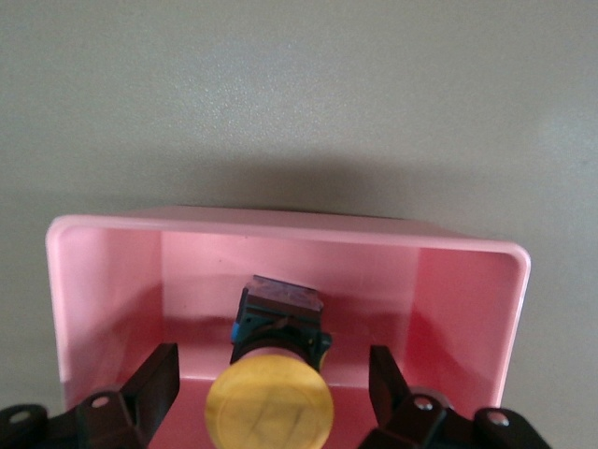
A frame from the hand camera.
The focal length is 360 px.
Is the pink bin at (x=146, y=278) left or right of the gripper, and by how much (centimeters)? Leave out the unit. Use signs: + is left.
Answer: 5.8
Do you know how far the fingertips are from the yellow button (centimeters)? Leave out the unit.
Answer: 6.0
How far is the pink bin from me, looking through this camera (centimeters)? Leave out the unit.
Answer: 16.1
